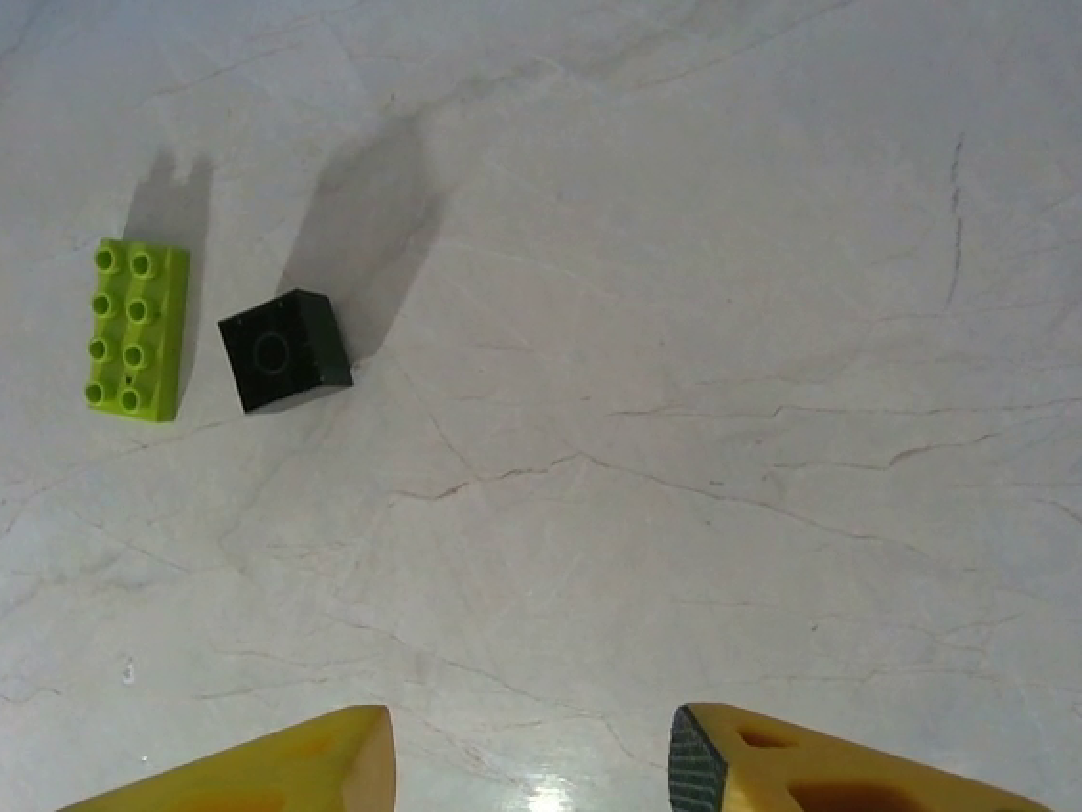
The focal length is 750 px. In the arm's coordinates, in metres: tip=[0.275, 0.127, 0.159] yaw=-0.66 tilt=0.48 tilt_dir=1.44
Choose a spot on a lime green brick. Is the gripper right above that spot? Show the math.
Lime green brick: pixel (140, 276)
Going straight down, the gripper lands at: (651, 550)
Error right in the picture ≈ -0.176 m
Error up in the picture ≈ 0.094 m
Picture right, in the arm's axes = (cos(yaw), sin(yaw)) = (cos(-0.66), sin(-0.66)) = (0.790, -0.613)
Picture up, in the arm's axes = (-sin(yaw), cos(yaw)) = (0.613, 0.790)
Move = error right * picture right + error up * picture up = -0.176 * (0.790, -0.613) + 0.094 * (0.613, 0.790) = (-0.081, 0.182) m
Goal = tip + move = (0.275, 0.127) + (-0.081, 0.182) = (0.194, 0.309) m
Length of the move = sqrt((-0.081)^2 + 0.182^2) = 0.199 m
Lined up (within 0.02 m)? 0.199 >= 0.02, so no
